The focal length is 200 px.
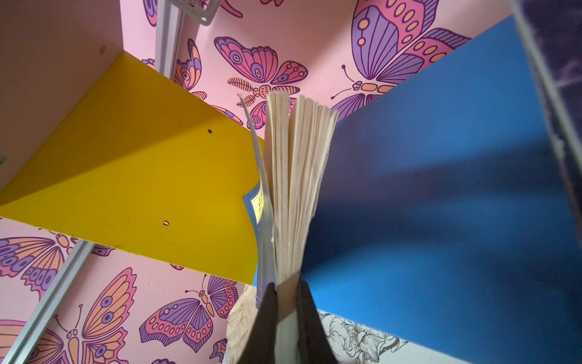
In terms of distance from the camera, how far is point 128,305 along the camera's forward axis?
493 mm

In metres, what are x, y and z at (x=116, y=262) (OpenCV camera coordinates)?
(-0.411, 0.193, 0.497)

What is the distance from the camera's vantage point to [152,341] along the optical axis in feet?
1.653

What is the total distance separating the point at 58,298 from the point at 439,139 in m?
0.692

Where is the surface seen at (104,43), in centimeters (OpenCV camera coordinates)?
(-18.6, -12.9, 20.9)

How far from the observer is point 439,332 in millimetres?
106

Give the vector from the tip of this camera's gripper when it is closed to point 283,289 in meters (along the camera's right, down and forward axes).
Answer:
(0.000, -0.004, -0.004)

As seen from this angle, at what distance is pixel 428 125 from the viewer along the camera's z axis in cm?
15.9

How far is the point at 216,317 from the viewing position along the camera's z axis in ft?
1.944

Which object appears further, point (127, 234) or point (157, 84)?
point (157, 84)

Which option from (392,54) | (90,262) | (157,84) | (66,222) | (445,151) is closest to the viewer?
(445,151)

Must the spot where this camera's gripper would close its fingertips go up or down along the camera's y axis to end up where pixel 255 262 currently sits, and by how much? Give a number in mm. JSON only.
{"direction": "down", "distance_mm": 60}

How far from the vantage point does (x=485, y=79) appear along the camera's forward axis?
0.452 ft

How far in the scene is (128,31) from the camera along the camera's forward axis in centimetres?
39.5

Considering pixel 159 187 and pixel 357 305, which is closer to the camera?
pixel 357 305

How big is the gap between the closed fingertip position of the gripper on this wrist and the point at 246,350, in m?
0.036

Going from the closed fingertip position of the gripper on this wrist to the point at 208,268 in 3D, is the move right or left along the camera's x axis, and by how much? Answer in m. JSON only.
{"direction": "left", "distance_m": 0.093}

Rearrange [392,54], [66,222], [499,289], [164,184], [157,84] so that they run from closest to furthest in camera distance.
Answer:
[499,289]
[66,222]
[164,184]
[157,84]
[392,54]

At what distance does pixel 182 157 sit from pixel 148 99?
8.0 centimetres

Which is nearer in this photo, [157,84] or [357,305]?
[357,305]

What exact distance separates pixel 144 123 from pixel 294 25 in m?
0.246

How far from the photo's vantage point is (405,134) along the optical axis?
17.4 centimetres

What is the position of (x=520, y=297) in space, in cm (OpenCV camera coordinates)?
(10.2, 4.9, 8.8)

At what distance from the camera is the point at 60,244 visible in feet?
1.492

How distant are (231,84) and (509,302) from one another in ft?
1.572

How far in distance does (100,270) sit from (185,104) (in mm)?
464

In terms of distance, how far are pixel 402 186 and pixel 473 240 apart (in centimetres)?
5.5
